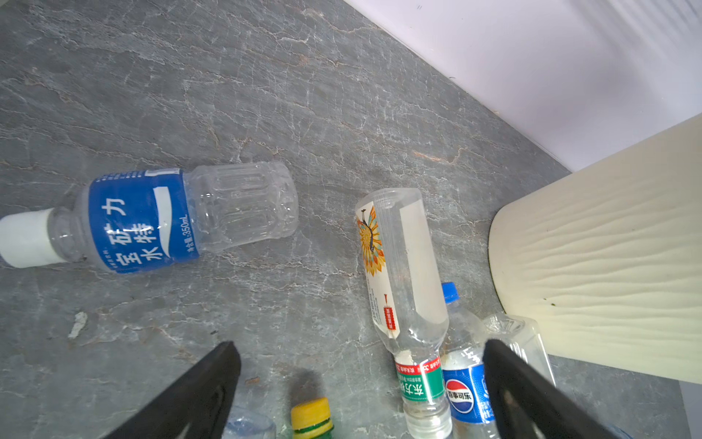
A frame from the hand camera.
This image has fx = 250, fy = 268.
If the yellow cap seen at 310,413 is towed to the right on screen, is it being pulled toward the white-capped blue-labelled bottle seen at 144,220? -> no
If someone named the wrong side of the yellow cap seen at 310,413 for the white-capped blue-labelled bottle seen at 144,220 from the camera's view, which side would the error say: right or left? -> right
